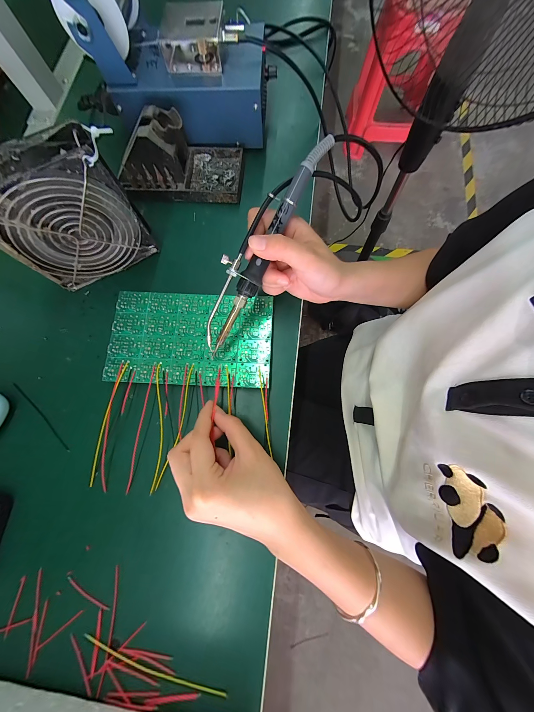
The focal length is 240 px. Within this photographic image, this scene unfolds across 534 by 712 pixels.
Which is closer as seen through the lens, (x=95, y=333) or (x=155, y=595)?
(x=155, y=595)

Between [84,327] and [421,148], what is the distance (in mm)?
721

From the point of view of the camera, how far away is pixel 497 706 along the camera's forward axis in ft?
0.554

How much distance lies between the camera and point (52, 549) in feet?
0.752

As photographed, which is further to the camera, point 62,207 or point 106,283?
point 106,283

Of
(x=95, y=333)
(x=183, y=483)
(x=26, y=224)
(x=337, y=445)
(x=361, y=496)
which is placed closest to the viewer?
(x=183, y=483)

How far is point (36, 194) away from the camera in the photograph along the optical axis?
0.196 meters

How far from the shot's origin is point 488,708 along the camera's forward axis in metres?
0.172

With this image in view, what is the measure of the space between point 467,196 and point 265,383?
1680 millimetres

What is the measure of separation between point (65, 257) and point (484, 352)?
408mm

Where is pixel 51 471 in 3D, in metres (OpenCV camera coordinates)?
(-0.217, 0.117, 0.244)

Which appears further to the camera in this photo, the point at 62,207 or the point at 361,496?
the point at 361,496

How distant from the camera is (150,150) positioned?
27.4cm

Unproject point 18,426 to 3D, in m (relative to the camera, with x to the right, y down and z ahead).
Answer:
(-0.263, 0.074, 0.256)

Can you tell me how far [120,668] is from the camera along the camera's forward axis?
0.204m

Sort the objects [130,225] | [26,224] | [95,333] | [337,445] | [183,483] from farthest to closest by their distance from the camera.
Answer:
[337,445], [95,333], [130,225], [26,224], [183,483]

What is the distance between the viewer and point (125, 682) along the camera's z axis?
0.663ft

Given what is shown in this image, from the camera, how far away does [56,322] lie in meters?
0.287

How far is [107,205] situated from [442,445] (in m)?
0.371

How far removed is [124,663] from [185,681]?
54mm

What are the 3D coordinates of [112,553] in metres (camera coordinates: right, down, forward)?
(-0.145, 0.185, 0.228)

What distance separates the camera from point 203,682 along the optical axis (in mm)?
204

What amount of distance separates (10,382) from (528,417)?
0.474 meters
